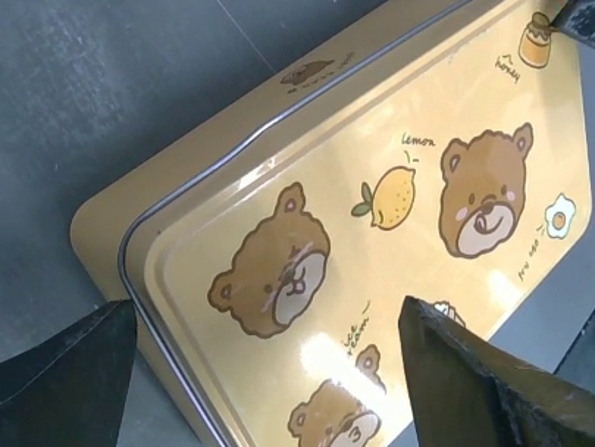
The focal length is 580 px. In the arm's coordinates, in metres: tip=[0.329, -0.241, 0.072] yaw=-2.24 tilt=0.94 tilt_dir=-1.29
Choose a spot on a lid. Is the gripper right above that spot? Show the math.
Lid: at (428, 177)
Where the gripper would land: (256, 311)
Offset right in the picture ≈ 0.064 m
Offset up in the picture ≈ 0.033 m
Picture right, in the arm's axes = (cos(yaw), sin(yaw)) = (cos(-2.24), sin(-2.24)) = (-0.620, -0.784)
Picture up, in the arm's axes = (-sin(yaw), cos(yaw)) = (0.784, -0.620)
Move = offset right * picture right + offset up * picture up = 0.064 * (-0.620, -0.784) + 0.033 * (0.784, -0.620) = (-0.014, -0.071) m
New position = tip + move = (0.329, -0.241) + (-0.014, -0.071) = (0.315, -0.312) m
Length of the move = sqrt((-0.014)^2 + (-0.071)^2) = 0.072 m
Lined up (within 0.02 m)? 0.072 >= 0.02, so no
